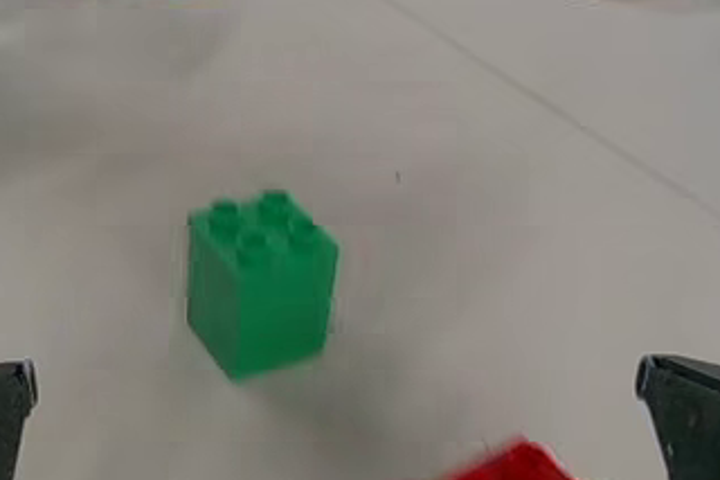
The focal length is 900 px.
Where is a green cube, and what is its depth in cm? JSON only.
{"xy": [259, 260], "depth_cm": 22.8}
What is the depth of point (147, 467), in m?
0.220
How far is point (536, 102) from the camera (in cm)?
41.0
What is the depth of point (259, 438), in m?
0.233
